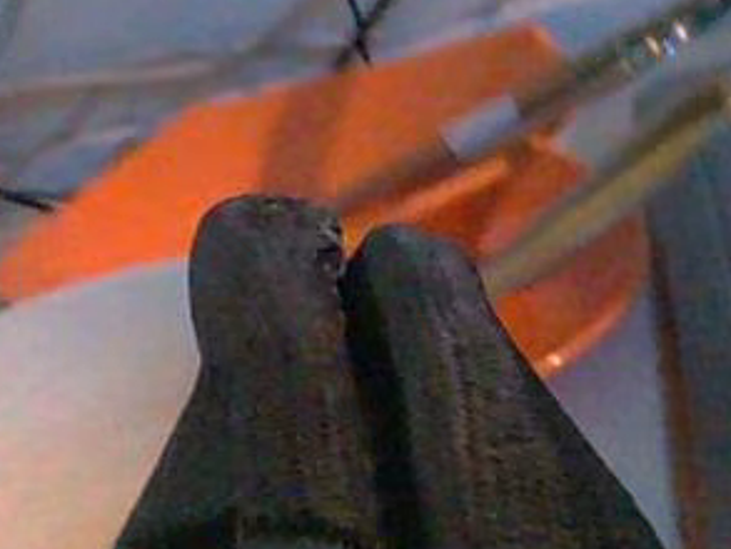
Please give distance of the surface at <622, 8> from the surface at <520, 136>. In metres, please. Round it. About 0.21 metres
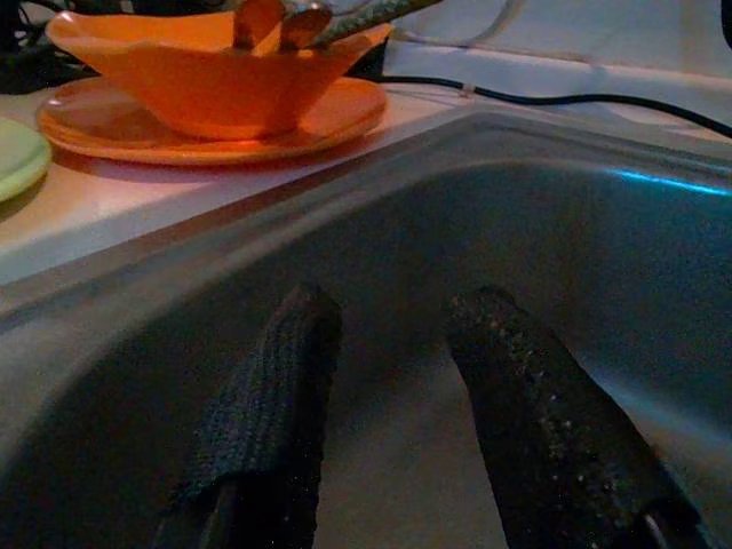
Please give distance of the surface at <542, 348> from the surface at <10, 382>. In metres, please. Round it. About 0.13 metres
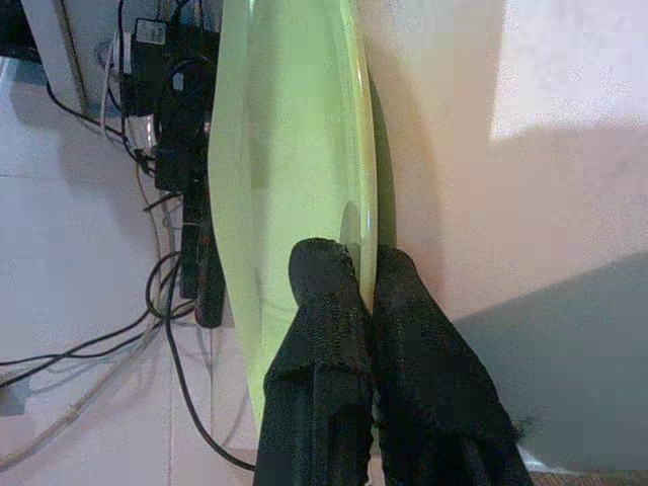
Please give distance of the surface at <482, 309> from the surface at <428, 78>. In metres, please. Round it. About 0.06 metres
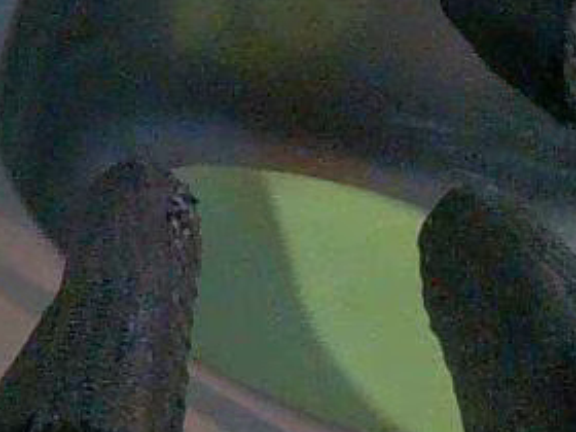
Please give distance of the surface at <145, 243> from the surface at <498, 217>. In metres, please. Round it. About 0.04 metres
